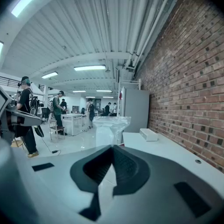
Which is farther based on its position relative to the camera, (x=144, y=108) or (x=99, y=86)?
(x=99, y=86)

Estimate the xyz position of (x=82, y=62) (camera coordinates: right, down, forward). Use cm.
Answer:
(-124.5, -203.4, 221.9)

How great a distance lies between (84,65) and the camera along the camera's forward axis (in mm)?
2412

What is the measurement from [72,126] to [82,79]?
3.14 meters

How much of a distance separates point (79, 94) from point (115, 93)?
101.44 inches

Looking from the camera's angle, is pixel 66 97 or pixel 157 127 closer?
pixel 157 127

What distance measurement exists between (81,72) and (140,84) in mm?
2999

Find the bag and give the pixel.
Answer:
[109, 128]

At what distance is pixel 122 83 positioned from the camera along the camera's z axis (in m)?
1.88

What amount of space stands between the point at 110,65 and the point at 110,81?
130.2cm

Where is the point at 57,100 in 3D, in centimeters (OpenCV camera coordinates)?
(-196.8, -42.3, 199.8)

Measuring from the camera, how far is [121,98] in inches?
54.80

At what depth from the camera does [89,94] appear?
14.824ft

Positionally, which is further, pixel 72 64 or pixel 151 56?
pixel 72 64

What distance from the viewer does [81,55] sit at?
1761 mm

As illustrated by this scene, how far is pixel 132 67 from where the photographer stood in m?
1.97

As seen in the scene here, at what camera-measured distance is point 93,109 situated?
329.4 centimetres

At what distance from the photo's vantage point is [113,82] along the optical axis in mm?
4091
